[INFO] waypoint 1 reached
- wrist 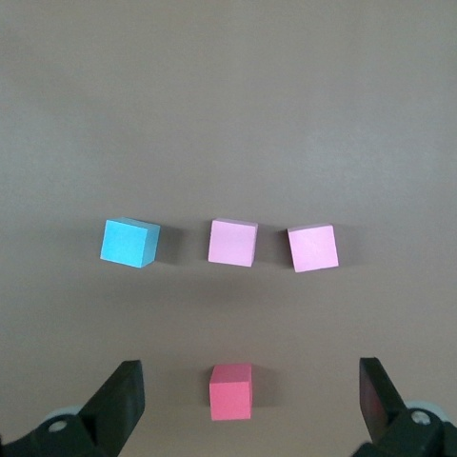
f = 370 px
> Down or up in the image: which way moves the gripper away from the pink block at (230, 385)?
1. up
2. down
1
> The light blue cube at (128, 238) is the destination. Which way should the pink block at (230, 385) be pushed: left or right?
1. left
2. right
1
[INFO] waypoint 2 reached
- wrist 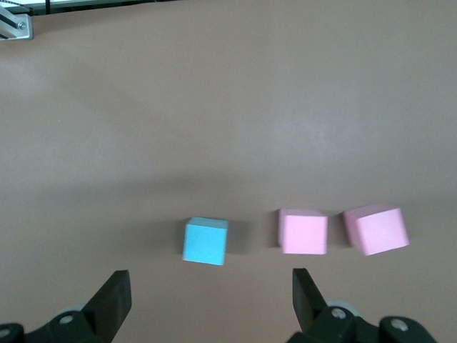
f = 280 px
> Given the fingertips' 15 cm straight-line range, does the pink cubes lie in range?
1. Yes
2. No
2
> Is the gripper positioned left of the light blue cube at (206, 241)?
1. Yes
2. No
2
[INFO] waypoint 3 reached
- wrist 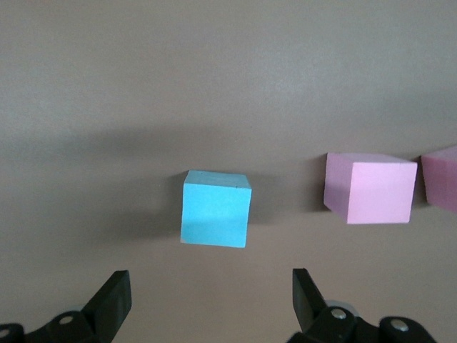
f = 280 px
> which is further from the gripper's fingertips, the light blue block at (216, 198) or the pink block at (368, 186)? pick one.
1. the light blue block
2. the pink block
2
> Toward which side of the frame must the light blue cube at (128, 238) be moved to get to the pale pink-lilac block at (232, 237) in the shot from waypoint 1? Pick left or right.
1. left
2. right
2
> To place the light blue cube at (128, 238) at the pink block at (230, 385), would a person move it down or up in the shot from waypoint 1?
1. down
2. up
1
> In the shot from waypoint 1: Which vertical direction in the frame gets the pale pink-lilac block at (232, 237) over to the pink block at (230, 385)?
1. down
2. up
1
